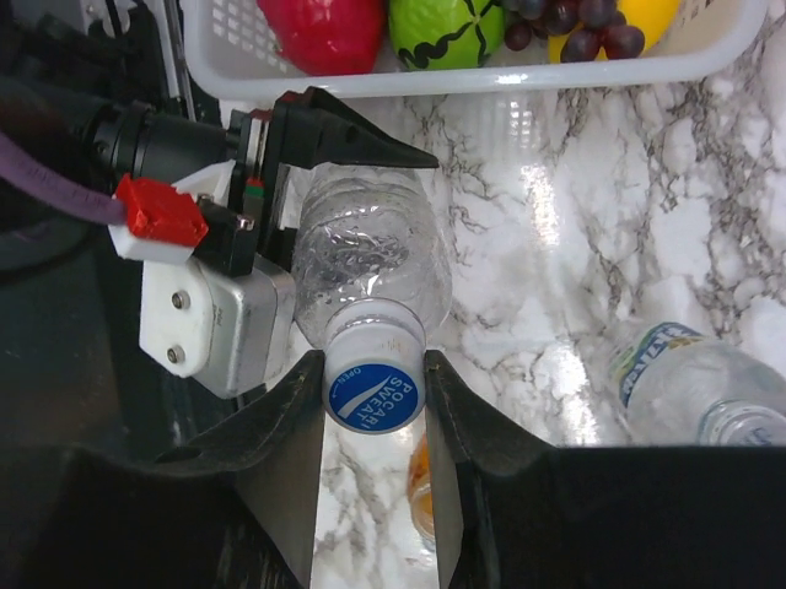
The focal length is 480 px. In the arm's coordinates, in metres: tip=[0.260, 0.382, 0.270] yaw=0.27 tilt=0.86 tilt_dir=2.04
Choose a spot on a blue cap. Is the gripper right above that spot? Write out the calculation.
Blue cap: pixel (372, 395)
Where the gripper would land: (376, 360)
Offset right in the image ≈ 0.005 m
Offset up in the image ≈ -0.005 m
Image right, in the arm's axes = (cos(yaw), sin(yaw)) = (cos(0.27), sin(0.27)) = (0.964, 0.267)
Image up, in the arm's axes = (-sin(yaw), cos(yaw)) = (-0.267, 0.964)
Move = offset right · image right + offset up · image up = 0.005 · (0.964, 0.267) + (-0.005) · (-0.267, 0.964) = (0.006, -0.003) m
Target = tip + move = (0.260, 0.382) + (0.006, -0.003) = (0.266, 0.379) m
Length of the move = √(0.006² + (-0.003)²) = 0.007 m
Lined up (within 0.02 m)? 0.007 < 0.02, so yes
